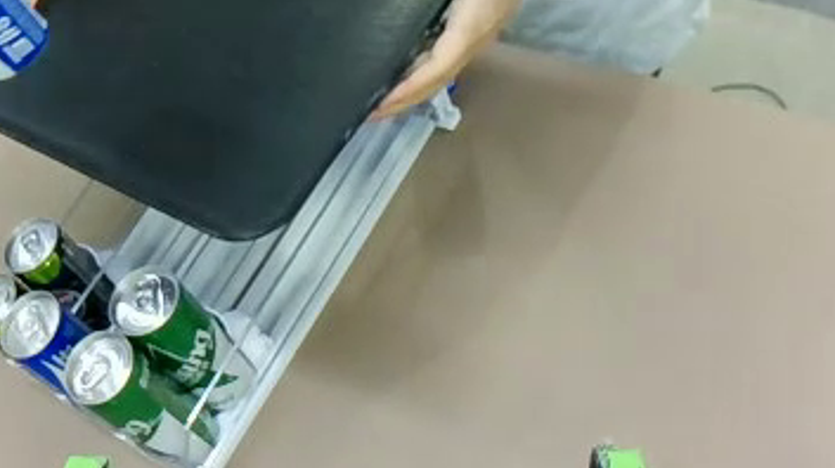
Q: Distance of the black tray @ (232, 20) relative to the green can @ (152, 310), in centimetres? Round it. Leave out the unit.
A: 22
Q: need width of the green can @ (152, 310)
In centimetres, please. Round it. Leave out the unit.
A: 5
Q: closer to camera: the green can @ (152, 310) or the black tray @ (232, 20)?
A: green can
